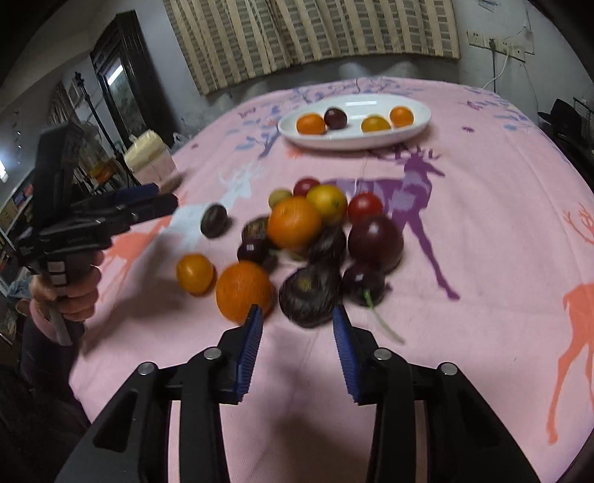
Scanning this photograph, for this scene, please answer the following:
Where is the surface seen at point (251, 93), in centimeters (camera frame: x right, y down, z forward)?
(-27.2, -93.2, 107.7)

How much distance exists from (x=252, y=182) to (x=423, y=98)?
46.0 cm

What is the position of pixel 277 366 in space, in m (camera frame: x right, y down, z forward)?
(-0.014, 0.073, 0.136)

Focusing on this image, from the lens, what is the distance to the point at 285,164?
0.302 meters

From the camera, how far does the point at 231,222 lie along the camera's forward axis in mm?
253

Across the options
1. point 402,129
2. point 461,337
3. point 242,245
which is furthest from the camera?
point 402,129

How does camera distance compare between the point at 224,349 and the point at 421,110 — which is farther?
the point at 421,110

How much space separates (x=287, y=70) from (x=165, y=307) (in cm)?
124.8

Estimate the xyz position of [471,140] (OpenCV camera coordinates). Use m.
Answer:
(0.258, -0.167, 0.237)

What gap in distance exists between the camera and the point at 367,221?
0.497 ft

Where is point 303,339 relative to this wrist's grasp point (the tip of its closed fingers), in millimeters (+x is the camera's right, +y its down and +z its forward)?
(2, 20, 14)

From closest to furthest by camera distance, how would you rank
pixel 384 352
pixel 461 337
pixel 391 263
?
1. pixel 384 352
2. pixel 461 337
3. pixel 391 263

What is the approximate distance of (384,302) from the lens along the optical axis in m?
0.145

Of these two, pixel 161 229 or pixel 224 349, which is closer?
pixel 224 349

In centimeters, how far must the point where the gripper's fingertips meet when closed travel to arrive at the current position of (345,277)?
3.9

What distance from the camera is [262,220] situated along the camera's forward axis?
0.204m

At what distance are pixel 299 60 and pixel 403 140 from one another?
0.933m

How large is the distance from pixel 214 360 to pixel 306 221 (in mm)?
117

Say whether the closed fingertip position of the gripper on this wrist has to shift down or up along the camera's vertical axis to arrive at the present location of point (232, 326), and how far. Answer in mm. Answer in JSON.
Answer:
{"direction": "down", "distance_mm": 20}

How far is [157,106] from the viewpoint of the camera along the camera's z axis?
1124 millimetres

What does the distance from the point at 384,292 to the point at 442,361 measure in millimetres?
63

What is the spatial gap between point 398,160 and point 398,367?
25.0cm

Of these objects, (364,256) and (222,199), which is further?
(222,199)

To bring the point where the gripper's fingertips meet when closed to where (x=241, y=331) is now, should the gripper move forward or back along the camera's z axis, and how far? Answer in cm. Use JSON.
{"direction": "back", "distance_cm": 3.4}

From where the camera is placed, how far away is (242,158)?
1.188ft

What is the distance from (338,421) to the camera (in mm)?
103

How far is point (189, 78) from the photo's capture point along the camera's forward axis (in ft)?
3.456
